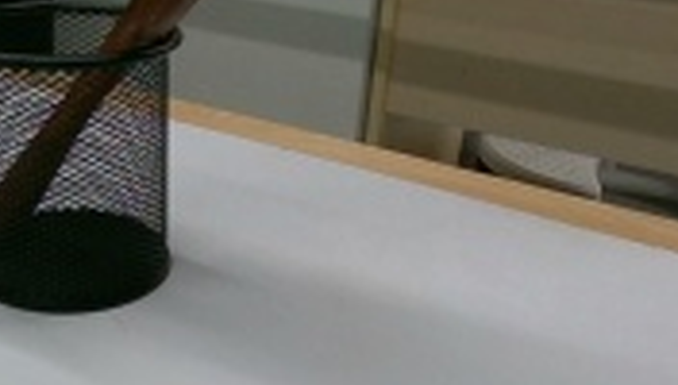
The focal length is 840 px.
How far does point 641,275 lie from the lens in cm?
38.3

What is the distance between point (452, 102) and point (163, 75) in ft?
4.21

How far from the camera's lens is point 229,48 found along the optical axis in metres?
1.65

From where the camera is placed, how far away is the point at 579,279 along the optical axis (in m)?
0.37

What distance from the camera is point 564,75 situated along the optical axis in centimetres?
145.8

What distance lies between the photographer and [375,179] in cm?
46.1

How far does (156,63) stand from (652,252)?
0.25 m

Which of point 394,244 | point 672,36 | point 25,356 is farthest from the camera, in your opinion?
point 672,36

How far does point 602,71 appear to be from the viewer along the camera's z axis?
4.690 ft

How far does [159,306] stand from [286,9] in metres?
1.32

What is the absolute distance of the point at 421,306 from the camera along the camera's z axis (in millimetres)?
337

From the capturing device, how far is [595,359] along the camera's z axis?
31.2 centimetres

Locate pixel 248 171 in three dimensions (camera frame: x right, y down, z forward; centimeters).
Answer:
(-5.0, -1.1, 45.6)

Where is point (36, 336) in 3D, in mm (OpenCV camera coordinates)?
(-107, 51, 284)

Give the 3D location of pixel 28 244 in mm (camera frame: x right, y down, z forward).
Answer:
(-112, 18, 290)

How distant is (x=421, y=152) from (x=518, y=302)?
1519mm

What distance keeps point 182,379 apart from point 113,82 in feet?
0.34

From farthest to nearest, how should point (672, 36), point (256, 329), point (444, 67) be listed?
1. point (444, 67)
2. point (672, 36)
3. point (256, 329)

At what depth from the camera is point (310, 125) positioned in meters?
1.63

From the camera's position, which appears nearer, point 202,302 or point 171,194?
point 202,302

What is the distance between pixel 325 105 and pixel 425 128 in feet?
0.94

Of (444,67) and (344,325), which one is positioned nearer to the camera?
(344,325)

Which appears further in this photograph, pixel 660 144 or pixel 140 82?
pixel 660 144
